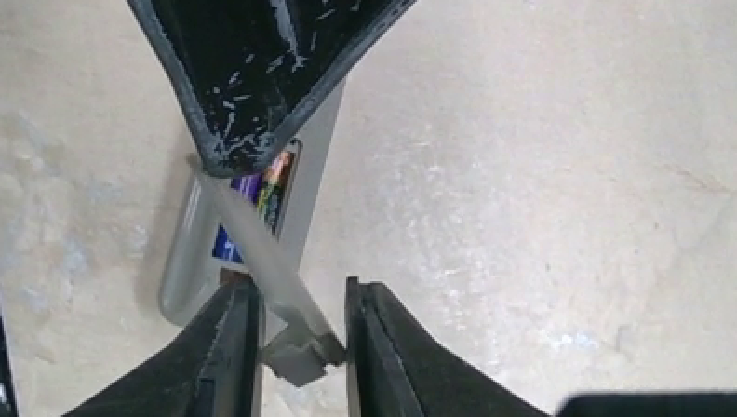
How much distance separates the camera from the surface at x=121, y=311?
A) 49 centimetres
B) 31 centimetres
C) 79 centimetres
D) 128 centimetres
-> B) 31 centimetres
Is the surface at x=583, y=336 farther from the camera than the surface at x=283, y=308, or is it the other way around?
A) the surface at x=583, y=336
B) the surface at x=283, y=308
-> A) the surface at x=583, y=336
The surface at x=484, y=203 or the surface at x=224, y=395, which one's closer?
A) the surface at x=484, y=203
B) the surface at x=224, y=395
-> B) the surface at x=224, y=395
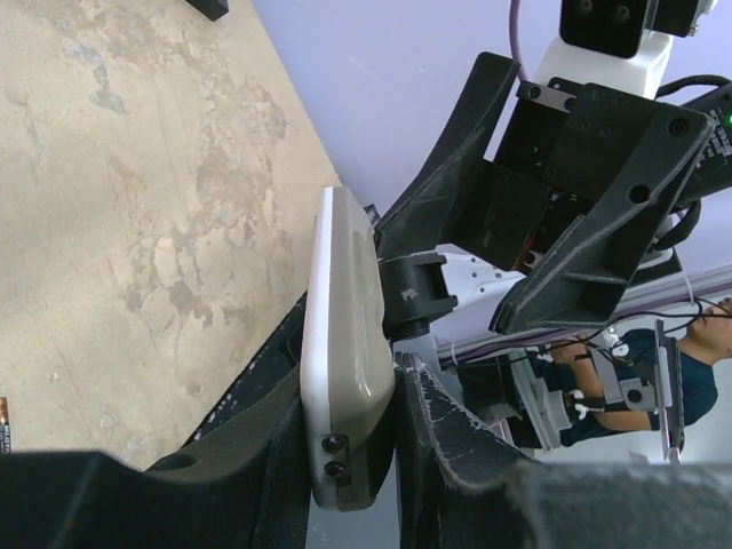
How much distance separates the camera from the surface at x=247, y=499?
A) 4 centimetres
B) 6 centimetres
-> B) 6 centimetres
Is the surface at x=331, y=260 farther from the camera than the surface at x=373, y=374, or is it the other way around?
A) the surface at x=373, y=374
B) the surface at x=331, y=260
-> B) the surface at x=331, y=260
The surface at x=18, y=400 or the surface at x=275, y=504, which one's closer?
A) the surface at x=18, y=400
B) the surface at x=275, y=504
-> B) the surface at x=275, y=504
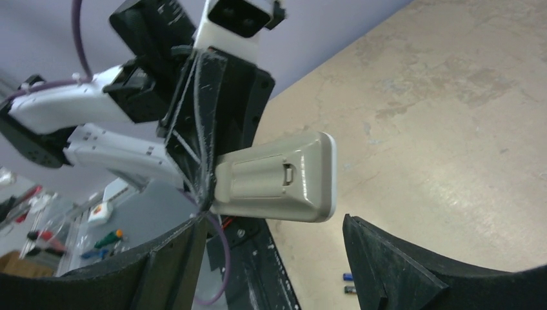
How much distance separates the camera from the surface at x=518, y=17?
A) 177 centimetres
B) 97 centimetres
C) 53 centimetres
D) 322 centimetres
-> C) 53 centimetres
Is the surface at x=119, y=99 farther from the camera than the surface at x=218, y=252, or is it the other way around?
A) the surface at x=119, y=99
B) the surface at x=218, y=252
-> B) the surface at x=218, y=252
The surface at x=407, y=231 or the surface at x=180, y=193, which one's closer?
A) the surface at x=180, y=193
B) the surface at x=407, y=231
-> B) the surface at x=407, y=231
